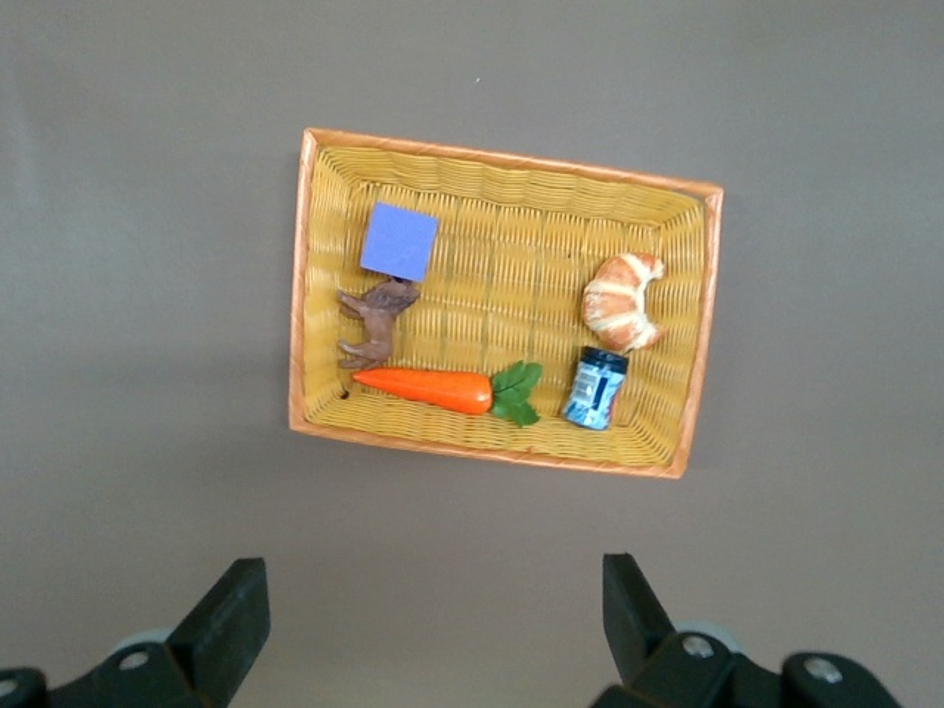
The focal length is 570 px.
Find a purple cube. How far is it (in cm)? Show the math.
Position in the image: (401, 235)
Opposite edges: (391, 274), (407, 210)
Apparent span = sqrt((407 - 391)**2 + (274 - 210)**2) = 66 px
True span ~ 6.0 cm
Distance = focal length * true span / apparent span = 570 * 6.0 / 66 = 51.8 cm
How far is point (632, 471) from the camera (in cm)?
57.1
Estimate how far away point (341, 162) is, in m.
0.540
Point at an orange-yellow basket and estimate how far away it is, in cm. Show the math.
Position in the image: (528, 224)
Opposite edges: (294, 279), (708, 335)
Apparent span = sqrt((708 - 294)**2 + (335 - 279)**2) = 418 px
True span ~ 39.8 cm
Distance = focal length * true span / apparent span = 570 * 39.8 / 418 = 54.3 cm
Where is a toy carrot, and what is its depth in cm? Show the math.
Position in the image: (463, 391)
Opposite edges: (360, 383), (529, 394)
Apparent span = sqrt((529 - 360)**2 + (394 - 383)**2) = 169 px
True span ~ 17.3 cm
Distance = focal length * true span / apparent span = 570 * 17.3 / 169 = 58.3 cm
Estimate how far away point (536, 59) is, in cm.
57.2
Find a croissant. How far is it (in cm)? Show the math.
Position in the image: (614, 295)
Opposite edges: (622, 353), (624, 254)
Apparent span = sqrt((624 - 622)**2 + (353 - 254)**2) = 99 px
True span ~ 9.8 cm
Distance = focal length * true span / apparent span = 570 * 9.8 / 99 = 56.4 cm
